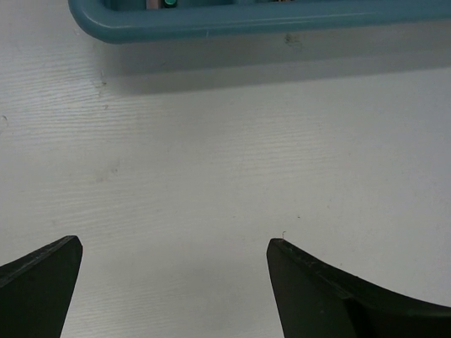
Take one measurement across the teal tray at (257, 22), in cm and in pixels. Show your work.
Physical size ≈ 25.6 cm
Edge pixels: (76, 21), (411, 21)
Size in the image = 411 - 76 = 335 px
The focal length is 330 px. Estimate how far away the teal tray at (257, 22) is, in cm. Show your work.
Depth = focal length · physical size / size in the image = 330 · 25.6 / 335 = 25.2 cm
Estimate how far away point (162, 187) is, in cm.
32.7
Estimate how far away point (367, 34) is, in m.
0.345
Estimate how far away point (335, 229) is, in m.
0.360
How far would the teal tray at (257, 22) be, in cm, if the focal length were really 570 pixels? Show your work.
Depth = focal length · physical size / size in the image = 570 · 25.6 / 335 = 43.6 cm
